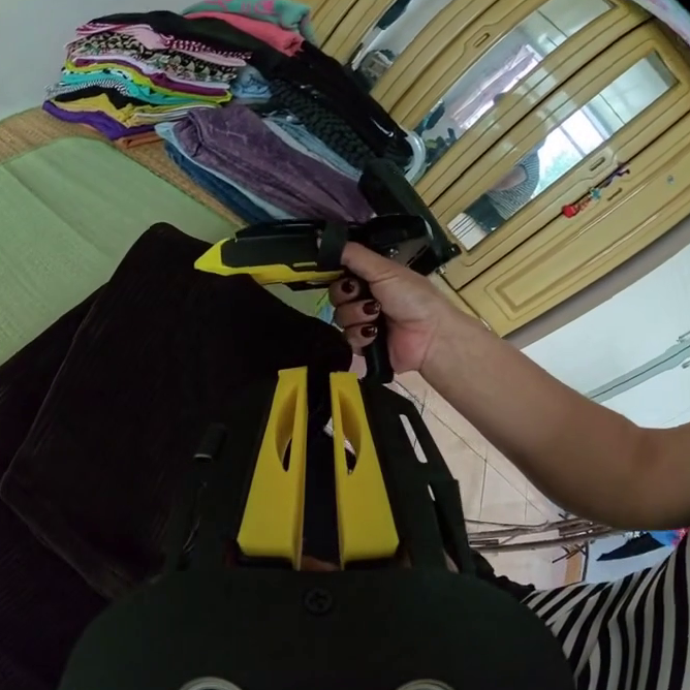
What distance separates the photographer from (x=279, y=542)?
0.056 meters

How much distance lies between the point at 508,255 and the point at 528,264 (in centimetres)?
11.2

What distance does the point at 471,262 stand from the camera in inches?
51.63

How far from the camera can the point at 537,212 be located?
107.5 cm

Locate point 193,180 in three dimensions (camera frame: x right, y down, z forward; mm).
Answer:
(-301, -352, 501)

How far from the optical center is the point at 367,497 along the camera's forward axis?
0.070 metres

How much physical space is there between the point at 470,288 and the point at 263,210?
46.40 inches

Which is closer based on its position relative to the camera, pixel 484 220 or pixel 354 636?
pixel 354 636

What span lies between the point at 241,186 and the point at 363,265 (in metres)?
0.444

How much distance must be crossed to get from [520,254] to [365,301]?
136.2 centimetres

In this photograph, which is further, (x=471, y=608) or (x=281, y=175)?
(x=281, y=175)

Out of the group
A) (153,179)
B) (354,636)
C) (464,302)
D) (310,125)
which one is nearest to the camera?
(354,636)

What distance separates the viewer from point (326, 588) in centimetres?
4.3

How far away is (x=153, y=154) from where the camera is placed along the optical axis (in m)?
0.485

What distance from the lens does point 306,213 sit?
0.502 m

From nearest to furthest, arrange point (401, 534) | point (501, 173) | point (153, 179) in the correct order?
point (401, 534), point (153, 179), point (501, 173)

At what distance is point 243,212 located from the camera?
0.517m

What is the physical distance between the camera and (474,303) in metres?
1.437

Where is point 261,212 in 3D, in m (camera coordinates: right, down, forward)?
(-0.154, -0.259, 0.516)

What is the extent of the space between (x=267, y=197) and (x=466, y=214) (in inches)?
40.58

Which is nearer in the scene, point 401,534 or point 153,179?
point 401,534

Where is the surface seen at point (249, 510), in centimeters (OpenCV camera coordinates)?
(-2.4, 4.2, 6.3)

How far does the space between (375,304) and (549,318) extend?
1.611 m
